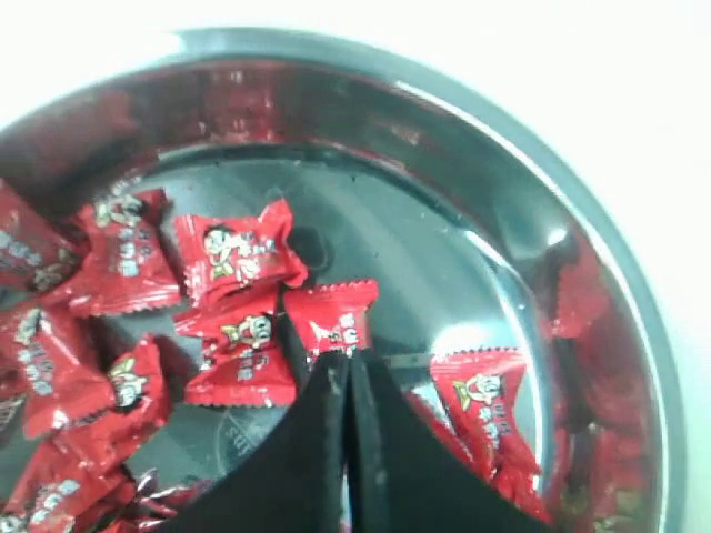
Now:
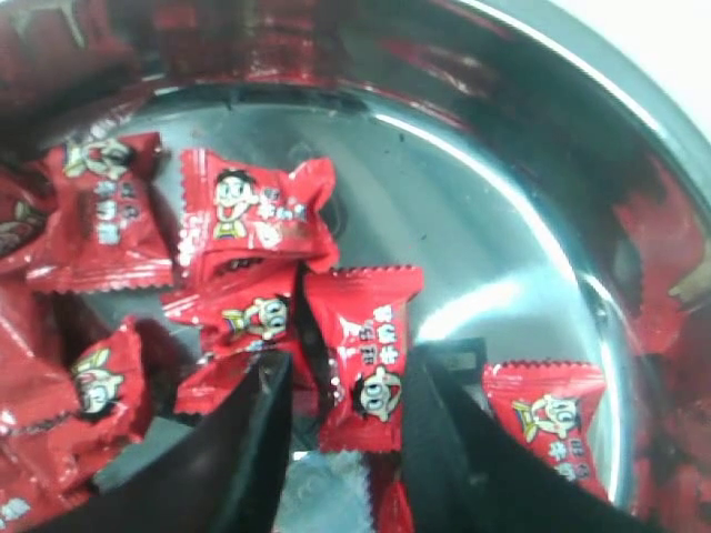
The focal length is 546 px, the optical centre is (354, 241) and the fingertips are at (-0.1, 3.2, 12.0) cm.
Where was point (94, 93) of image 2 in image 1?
[112, 161]
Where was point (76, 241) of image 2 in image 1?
[105, 275]
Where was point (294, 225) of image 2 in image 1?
[268, 256]
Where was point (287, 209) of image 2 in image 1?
[260, 245]
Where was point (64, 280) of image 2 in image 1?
[98, 306]
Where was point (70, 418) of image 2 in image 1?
[108, 411]
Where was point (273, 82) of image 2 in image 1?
[251, 143]
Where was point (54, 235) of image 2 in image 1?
[89, 272]
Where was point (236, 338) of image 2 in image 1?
[232, 347]
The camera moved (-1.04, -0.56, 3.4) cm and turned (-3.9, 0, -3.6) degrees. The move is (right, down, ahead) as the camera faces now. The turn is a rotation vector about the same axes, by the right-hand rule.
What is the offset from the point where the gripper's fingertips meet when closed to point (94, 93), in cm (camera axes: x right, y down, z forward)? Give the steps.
Match in image 1: (112, 161)
Lens distortion: small, but the point shifts too little to triangulate reliably
Estimated depth ≈ 12.0 cm
Right of the camera = (x - centre x) × depth / focal length = (94 - 354) × 12.0 / 546 = -5.7 cm
Down from the camera = (y - centre y) × depth / focal length = (93 - 241) × 12.0 / 546 = -3.3 cm
From the fingertips = (right, down, depth) - fingertips = (-5.7, -3.3, 12.0) - (-0.1, 3.2, 12.0) = (-5.6, -6.5, 0.0) cm
Between the fingers? no
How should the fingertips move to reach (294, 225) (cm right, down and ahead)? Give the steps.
Match in image 1: (268, 256)
Lens distortion: small, but the point shifts too little to triangulate reliably
Estimated depth ≈ 12.1 cm
Right of the camera = (x - centre x) × depth / focal length = (294 - 354) × 12.1 / 546 = -1.3 cm
Down from the camera = (y - centre y) × depth / focal length = (225 - 241) × 12.1 / 546 = -0.4 cm
From the fingertips = (right, down, depth) - fingertips = (-1.3, -0.4, 12.1) - (-0.1, 3.2, 12.0) = (-1.2, -3.6, 0.1) cm
Between the fingers? no
